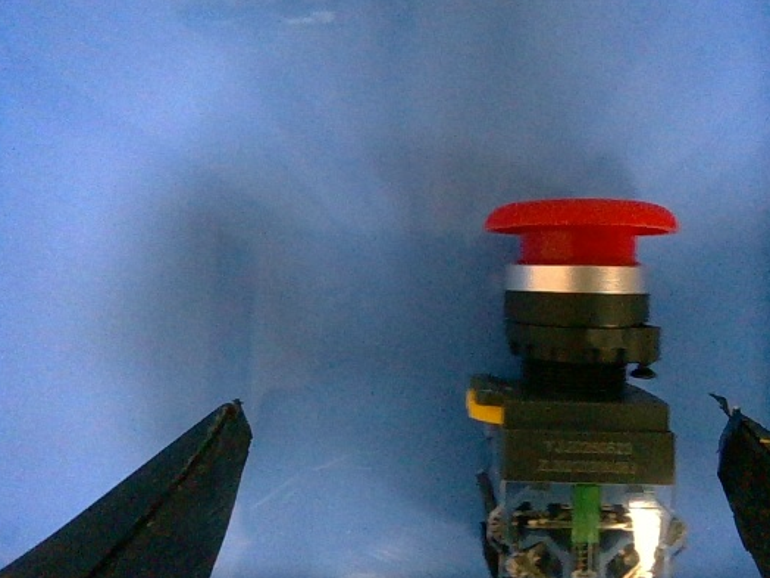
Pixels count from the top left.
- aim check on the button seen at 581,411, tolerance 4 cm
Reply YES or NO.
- YES
